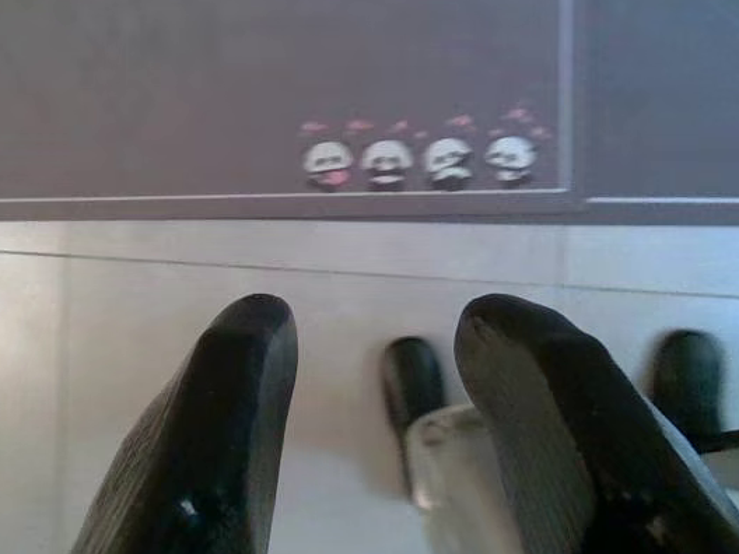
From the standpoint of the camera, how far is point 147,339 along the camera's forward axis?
66.7cm

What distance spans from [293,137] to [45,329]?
382mm

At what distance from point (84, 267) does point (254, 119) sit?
0.270 meters

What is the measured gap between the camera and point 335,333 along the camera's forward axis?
64.5 centimetres

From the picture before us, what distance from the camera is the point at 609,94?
1.976ft

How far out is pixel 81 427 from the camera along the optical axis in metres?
0.683

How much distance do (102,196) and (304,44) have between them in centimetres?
28.8

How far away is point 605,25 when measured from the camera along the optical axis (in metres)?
0.597

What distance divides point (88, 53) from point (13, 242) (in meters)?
0.242

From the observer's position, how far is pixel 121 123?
0.639 meters

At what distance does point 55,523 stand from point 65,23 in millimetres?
603

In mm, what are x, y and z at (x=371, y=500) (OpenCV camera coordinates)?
(2, 254, 650)

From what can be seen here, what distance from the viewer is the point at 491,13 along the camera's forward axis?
60.0 centimetres

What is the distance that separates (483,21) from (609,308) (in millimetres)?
332

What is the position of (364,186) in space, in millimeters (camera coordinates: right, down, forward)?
(-6, -98, 622)

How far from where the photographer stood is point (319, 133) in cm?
62.0

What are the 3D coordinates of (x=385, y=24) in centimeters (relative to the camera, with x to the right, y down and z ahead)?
(1.7, -26.7, 60.7)

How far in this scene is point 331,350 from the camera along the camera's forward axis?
2.121 feet
